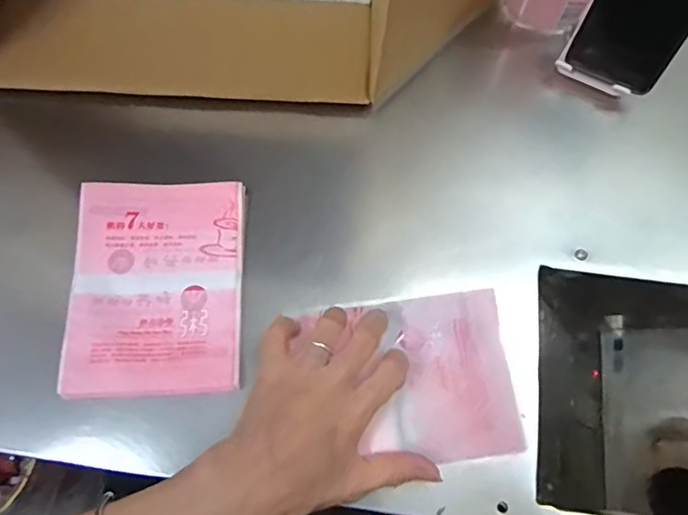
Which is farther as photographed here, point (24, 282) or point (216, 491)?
point (24, 282)

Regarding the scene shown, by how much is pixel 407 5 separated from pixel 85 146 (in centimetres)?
38.5

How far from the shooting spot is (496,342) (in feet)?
1.272

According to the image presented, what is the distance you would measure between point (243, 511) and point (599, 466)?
0.360m

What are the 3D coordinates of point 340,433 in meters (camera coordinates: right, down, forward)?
(-0.002, 0.108, 0.324)

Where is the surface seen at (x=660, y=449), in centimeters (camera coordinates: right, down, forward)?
(29.3, 17.8, 48.9)

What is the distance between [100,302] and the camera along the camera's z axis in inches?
15.47

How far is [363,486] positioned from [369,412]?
0.153ft

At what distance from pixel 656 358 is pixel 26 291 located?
3.179ft

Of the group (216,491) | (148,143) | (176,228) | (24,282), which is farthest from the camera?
(24,282)

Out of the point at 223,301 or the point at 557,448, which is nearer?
the point at 223,301

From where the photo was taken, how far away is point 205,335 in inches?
15.27

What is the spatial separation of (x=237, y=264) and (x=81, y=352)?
0.415ft

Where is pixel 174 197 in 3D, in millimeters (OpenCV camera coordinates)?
(-137, -49, 426)

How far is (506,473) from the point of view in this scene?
35.8 cm

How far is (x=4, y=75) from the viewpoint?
46.2 centimetres

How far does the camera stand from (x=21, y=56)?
47.0 centimetres

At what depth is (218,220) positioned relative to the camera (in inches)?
16.48

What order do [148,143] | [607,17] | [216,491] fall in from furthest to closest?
[148,143], [607,17], [216,491]

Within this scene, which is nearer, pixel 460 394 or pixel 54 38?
pixel 460 394

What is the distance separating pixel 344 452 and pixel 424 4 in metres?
0.330

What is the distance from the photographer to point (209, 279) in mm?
403

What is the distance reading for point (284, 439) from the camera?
12.72 inches
